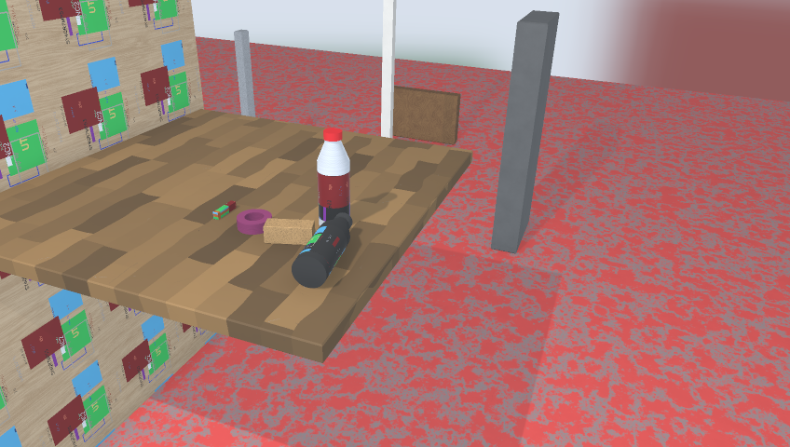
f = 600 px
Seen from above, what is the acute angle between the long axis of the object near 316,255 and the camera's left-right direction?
77 degrees
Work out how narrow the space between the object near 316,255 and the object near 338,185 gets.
11 millimetres
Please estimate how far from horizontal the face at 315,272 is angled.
90 degrees
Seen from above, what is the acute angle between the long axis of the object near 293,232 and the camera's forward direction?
89 degrees
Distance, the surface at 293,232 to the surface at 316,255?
130 millimetres
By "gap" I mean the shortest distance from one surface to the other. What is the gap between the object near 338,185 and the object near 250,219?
78 millimetres
